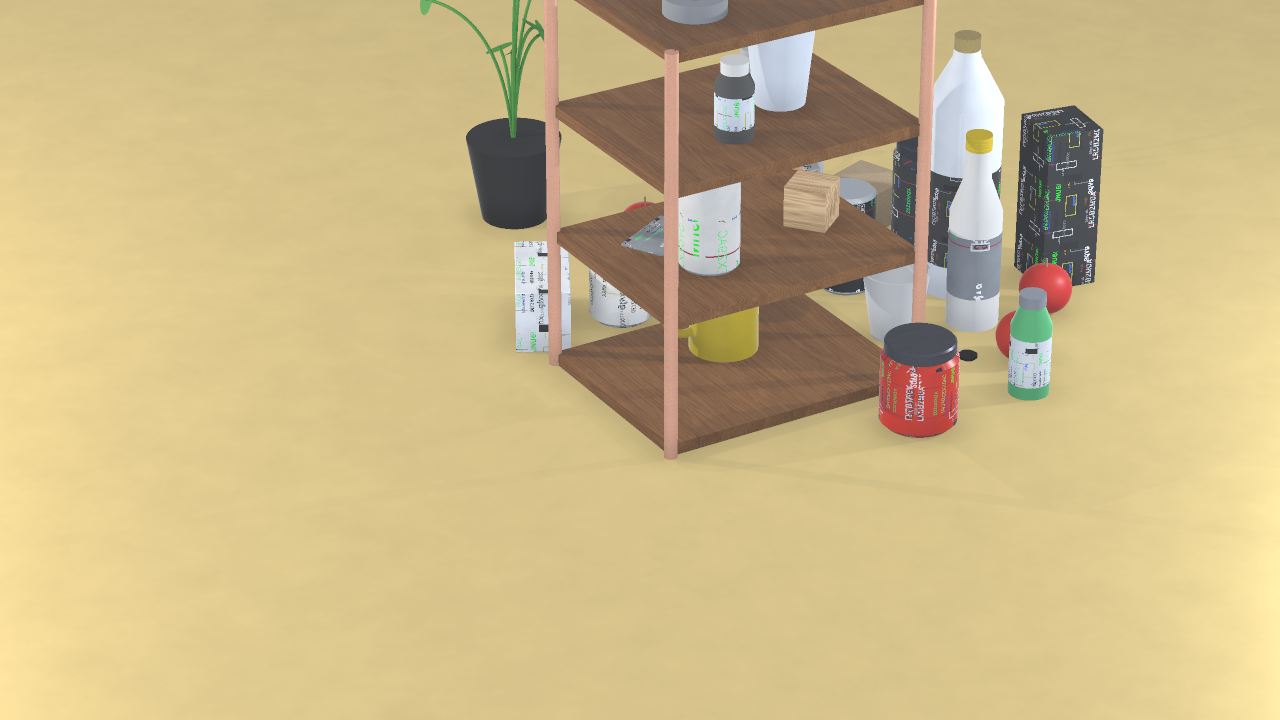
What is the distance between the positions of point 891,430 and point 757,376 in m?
0.18

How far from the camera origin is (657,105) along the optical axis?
408.8 centimetres

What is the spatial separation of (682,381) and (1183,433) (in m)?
0.55

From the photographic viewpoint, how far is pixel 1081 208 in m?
4.36

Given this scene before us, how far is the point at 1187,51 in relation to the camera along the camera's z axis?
16.448ft

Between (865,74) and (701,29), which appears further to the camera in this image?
(865,74)

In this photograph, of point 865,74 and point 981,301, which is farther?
point 865,74

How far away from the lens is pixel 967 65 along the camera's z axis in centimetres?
426.5

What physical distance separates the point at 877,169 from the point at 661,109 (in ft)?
1.82

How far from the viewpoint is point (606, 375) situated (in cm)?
418.4

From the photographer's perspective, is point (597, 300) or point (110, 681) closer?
point (110, 681)

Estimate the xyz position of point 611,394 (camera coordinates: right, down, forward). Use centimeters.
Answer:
(-3.1, 3.7, 414.5)

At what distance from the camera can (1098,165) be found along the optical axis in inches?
170.98

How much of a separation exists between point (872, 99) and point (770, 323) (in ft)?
1.06

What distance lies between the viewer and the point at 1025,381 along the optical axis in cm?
415.0

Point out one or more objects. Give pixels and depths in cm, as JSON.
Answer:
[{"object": "jar", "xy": [919, 380], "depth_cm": 404.7}, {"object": "can", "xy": [710, 231], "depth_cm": 403.3}]

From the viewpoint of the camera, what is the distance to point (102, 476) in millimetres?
4015

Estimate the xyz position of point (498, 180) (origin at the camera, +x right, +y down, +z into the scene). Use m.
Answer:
(-0.167, -0.212, 4.503)
